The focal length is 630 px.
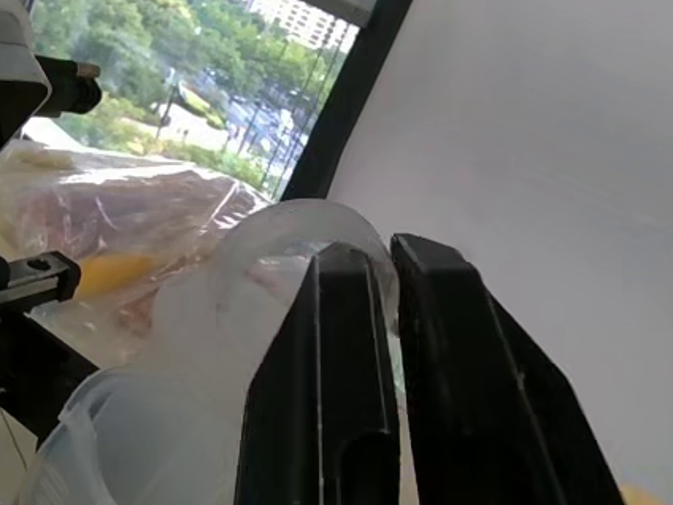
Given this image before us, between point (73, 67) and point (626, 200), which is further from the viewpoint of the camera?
point (626, 200)

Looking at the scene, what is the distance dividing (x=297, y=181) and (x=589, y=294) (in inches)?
14.73

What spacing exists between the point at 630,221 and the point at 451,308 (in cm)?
59.9

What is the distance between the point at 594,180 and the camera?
2.064ft

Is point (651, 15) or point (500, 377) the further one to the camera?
point (651, 15)

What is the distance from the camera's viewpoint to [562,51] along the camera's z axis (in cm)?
64.7

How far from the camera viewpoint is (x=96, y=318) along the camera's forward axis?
458mm

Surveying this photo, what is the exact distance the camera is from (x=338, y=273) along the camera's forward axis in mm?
82

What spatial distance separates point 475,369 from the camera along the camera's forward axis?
0.067 metres

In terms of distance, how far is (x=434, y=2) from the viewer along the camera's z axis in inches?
27.89

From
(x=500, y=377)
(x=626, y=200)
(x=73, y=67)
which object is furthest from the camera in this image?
(x=626, y=200)

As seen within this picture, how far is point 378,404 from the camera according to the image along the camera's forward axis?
0.064 m

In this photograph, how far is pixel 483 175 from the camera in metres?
0.700

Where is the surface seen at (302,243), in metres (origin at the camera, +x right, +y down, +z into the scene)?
(-0.006, -0.001, 0.104)

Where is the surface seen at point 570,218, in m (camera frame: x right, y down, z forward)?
(0.237, -0.035, 0.643)

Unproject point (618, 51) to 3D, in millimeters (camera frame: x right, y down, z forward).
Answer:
(276, -197, 615)

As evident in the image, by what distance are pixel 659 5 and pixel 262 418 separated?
2.176 feet

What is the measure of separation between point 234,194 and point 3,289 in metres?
0.503

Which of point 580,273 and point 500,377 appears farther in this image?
point 580,273

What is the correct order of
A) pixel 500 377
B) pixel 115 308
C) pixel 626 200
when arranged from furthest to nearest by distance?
pixel 626 200 → pixel 115 308 → pixel 500 377

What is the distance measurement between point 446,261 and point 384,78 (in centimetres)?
69.1

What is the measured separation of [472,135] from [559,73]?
111mm

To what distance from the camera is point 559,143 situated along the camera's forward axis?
650 mm
